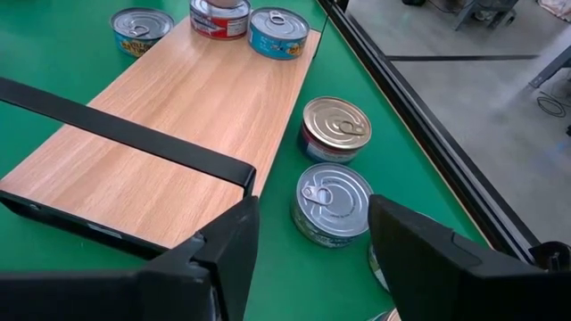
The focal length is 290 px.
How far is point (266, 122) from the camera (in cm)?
32.6
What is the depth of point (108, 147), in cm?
26.3
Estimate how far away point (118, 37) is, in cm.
40.8
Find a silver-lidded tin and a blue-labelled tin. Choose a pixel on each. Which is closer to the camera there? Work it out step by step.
Silver-lidded tin: pixel (330, 206), depth ~ 29.7 cm
Blue-labelled tin: pixel (278, 29), depth ~ 39.6 cm
Depths: 29.7 < 39.6
Closer: silver-lidded tin
